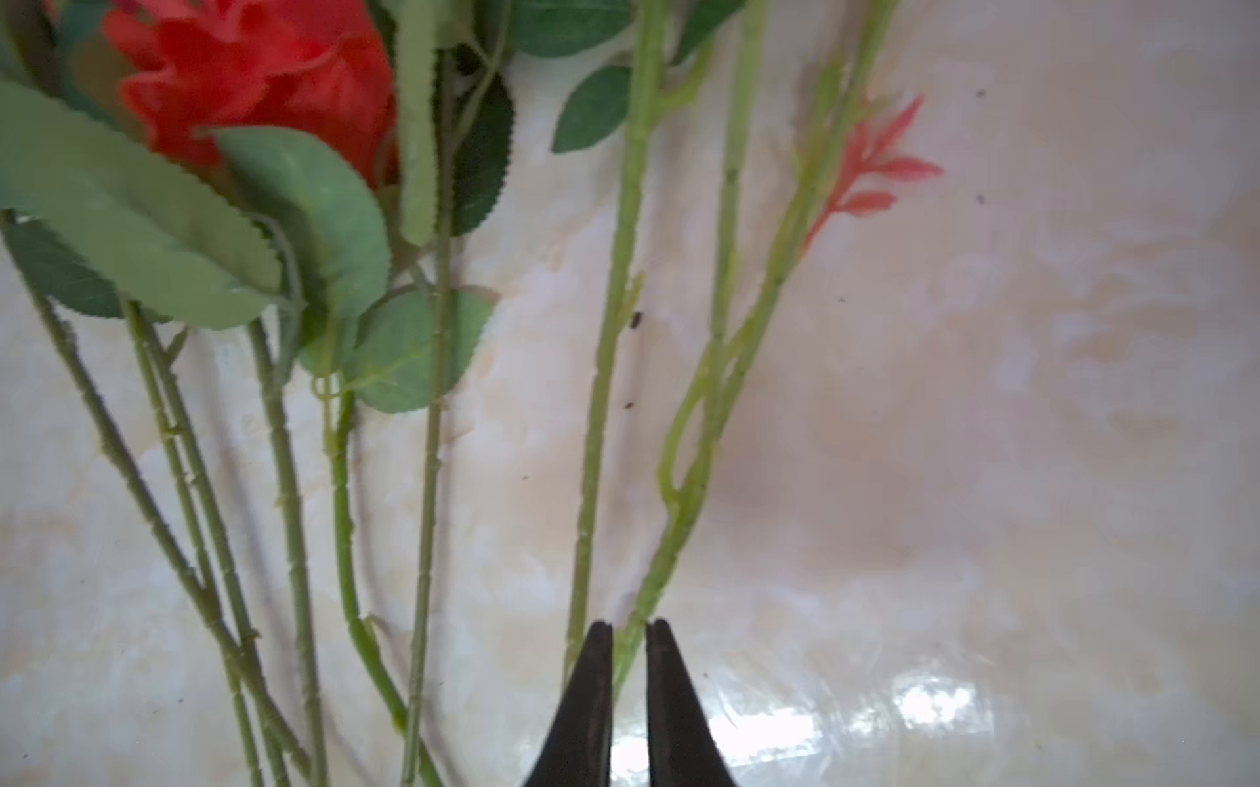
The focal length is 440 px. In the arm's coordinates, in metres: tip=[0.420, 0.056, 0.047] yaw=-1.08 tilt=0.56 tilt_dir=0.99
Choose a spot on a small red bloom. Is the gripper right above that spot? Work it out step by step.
Small red bloom: at (868, 159)
Going straight down, the gripper lands at: (657, 580)
Gap right in the image ≈ 0.058 m
Gap up in the image ≈ 0.108 m
Image right, in the arm's axes = (cos(yaw), sin(yaw)) = (cos(-1.08), sin(-1.08)) = (0.471, -0.882)
Image up, in the arm's axes = (-sin(yaw), cos(yaw)) = (0.882, 0.471)
Move = gap right × image right + gap up × image up = 0.058 × (0.471, -0.882) + 0.108 × (0.882, 0.471) = (0.123, 0.000) m
New position = tip + move = (0.420, 0.056) + (0.123, 0.000) = (0.543, 0.056) m
Distance to move = √(0.123² + 0.000²) = 0.123 m
Lined up (within 0.02 m)? 0.123 ≥ 0.02, so no
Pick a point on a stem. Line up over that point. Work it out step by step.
Stem: at (299, 545)
Going straight down, the gripper lands at: (657, 580)
Gap right in the image ≈ -0.135 m
Gap up in the image ≈ 0.000 m
Image right, in the arm's axes = (cos(yaw), sin(yaw)) = (cos(-1.08), sin(-1.08)) = (0.471, -0.882)
Image up, in the arm's axes = (-sin(yaw), cos(yaw)) = (0.882, 0.471)
Move = gap right × image right + gap up × image up = -0.135 × (0.471, -0.882) + 0.000 × (0.882, 0.471) = (-0.064, 0.119) m
New position = tip + move = (0.420, 0.056) + (-0.064, 0.119) = (0.356, 0.175) m
Distance to move = √((-0.064)² + 0.119²) = 0.135 m
Lined up before moving (within 0.02 m)? 0.135 ≥ 0.02, so no
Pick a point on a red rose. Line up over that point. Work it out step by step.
Red rose: at (233, 61)
Going straight down, the gripper lands at: (657, 580)
Gap right in the image ≈ -0.085 m
Gap up in the image ≈ 0.123 m
Image right, in the arm's axes = (cos(yaw), sin(yaw)) = (cos(-1.08), sin(-1.08)) = (0.471, -0.882)
Image up, in the arm's axes = (-sin(yaw), cos(yaw)) = (0.882, 0.471)
Move = gap right × image right + gap up × image up = -0.085 × (0.471, -0.882) + 0.123 × (0.882, 0.471) = (0.068, 0.133) m
New position = tip + move = (0.420, 0.056) + (0.068, 0.133) = (0.488, 0.189) m
Distance to move = √(0.068² + 0.133²) = 0.149 m
Lined up before moving (within 0.02 m)? 0.149 ≥ 0.02, so no
